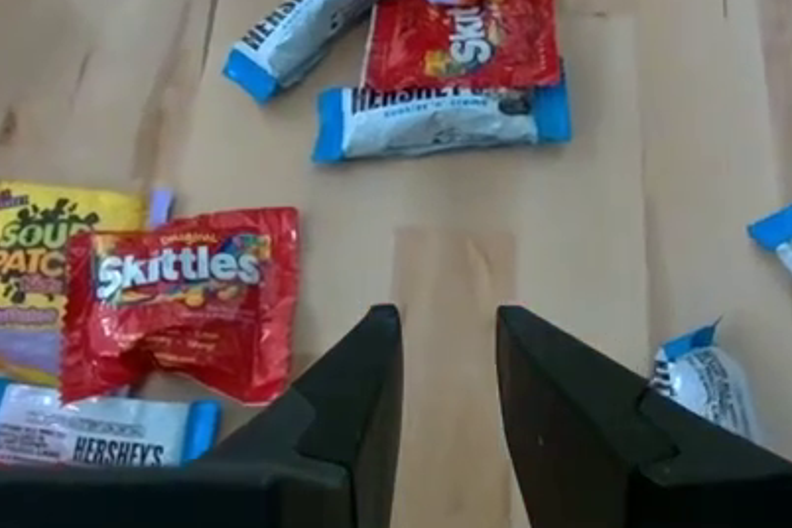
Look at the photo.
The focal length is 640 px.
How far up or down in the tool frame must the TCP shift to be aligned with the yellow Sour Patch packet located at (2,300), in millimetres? 46 millimetres down.
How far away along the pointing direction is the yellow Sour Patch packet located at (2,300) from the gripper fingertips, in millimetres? 102 millimetres.
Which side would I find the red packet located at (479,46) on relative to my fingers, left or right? Right.
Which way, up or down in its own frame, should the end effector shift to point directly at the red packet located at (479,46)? Up.
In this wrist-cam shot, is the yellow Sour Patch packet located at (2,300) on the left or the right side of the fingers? Left.
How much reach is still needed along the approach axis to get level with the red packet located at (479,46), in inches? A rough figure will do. 6 inches.
